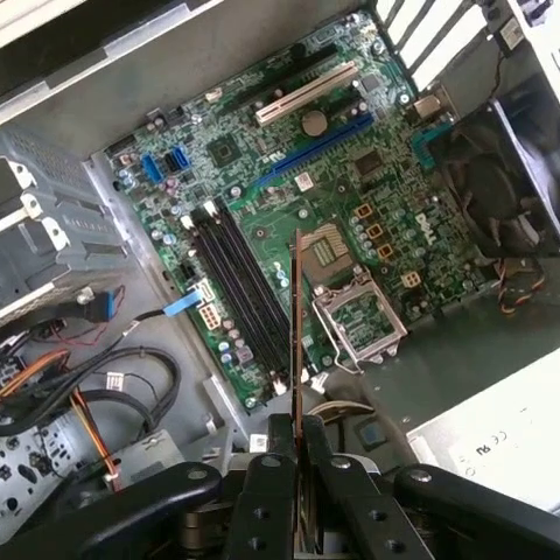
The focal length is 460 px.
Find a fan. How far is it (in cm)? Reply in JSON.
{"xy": [509, 166], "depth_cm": 24.8}
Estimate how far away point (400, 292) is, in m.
0.377
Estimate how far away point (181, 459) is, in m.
0.340
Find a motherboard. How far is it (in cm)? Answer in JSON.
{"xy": [299, 142], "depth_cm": 37.0}
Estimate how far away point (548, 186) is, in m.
0.236
